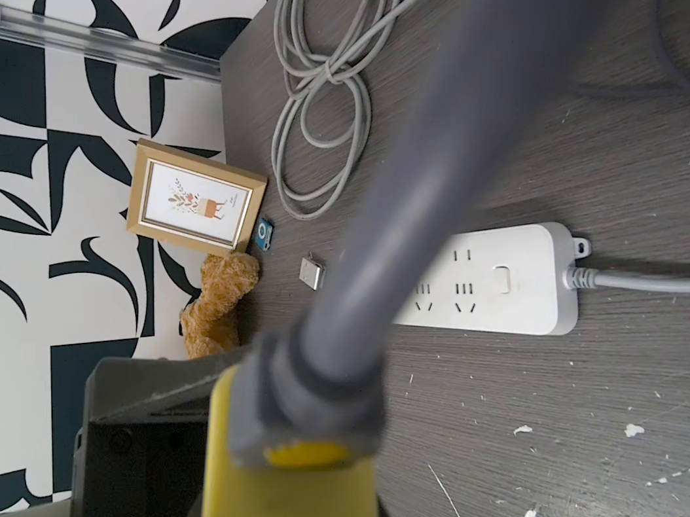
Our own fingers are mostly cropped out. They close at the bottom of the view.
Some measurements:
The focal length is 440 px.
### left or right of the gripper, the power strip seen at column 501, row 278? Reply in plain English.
In the photo, the power strip seen at column 501, row 278 is found to the right of the gripper.

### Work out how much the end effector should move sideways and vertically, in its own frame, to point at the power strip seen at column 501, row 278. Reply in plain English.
To center the power strip seen at column 501, row 278 on the tool axis, the gripper moves 6.1 in to the right and 2.7 in down.

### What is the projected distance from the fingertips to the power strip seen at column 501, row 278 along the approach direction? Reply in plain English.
For the fingertips to be even with the power strip seen at column 501, row 278, the arm must advance 8.8 in.

